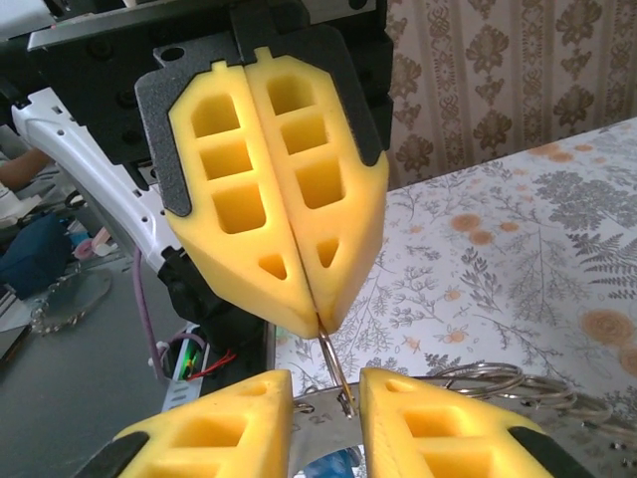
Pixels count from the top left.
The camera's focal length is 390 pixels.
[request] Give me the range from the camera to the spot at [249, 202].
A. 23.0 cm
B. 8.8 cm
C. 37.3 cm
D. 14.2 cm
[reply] B
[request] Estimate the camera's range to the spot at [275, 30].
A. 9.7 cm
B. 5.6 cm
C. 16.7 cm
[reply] A
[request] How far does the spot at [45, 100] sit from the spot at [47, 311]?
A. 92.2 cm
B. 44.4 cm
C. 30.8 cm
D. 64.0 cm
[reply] B
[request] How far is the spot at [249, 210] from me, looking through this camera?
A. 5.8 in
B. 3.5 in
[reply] B
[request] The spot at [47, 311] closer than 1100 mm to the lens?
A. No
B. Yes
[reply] B
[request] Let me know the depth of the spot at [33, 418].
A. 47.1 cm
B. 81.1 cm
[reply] A
